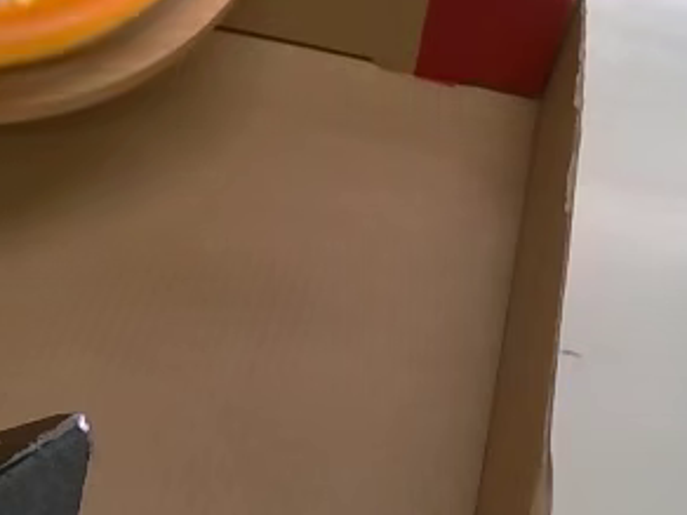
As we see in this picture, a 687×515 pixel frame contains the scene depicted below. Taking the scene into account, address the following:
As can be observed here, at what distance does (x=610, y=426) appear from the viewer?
0.246 metres

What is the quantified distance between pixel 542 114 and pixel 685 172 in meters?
0.054

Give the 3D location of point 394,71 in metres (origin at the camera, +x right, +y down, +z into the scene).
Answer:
(0.017, -0.061, 0.317)

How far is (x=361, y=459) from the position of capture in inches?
9.22

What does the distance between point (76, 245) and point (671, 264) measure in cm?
17.8

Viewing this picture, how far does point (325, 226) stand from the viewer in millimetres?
280

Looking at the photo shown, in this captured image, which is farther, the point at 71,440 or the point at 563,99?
the point at 563,99

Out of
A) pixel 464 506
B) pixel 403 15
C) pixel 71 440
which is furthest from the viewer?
pixel 403 15

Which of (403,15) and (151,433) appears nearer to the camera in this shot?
(151,433)

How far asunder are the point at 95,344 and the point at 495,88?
153 millimetres

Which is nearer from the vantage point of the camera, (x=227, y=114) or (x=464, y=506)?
(x=464, y=506)

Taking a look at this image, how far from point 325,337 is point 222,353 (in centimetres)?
2.9

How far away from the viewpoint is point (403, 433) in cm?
23.9

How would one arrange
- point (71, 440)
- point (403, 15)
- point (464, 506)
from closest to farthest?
point (71, 440), point (464, 506), point (403, 15)

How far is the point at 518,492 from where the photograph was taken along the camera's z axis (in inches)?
7.70

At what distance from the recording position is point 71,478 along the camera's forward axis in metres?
0.094

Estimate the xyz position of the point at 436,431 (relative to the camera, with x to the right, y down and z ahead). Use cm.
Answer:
(2.5, 4.6, 24.1)

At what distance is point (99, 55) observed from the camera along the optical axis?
9.20 inches

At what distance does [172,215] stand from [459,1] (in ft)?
0.352

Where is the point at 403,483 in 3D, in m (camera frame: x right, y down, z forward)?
(0.015, 0.057, 0.231)

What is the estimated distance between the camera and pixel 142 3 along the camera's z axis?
23.3 centimetres

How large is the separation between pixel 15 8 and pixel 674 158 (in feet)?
0.688

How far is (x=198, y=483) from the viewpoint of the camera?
22.7 cm
